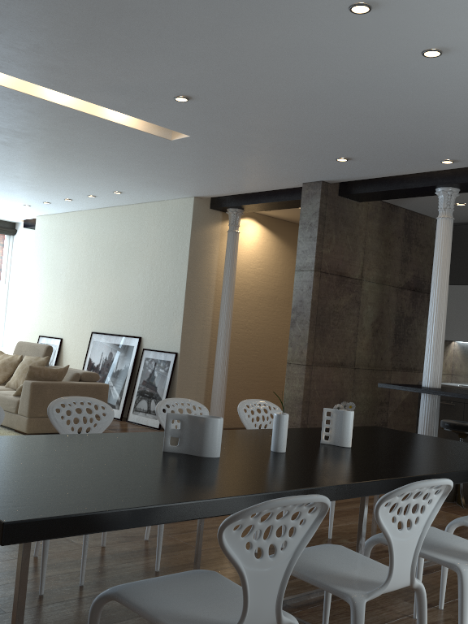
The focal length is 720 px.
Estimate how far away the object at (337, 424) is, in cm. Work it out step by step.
Opposite edges: (345, 401), (345, 447)
Actual span ≈ 24.2 cm
Span in the image = 447 - 401 = 46 px
Distance = focal length × actual span / span in the image = 720 × 24.2 / 46 = 378.8 cm
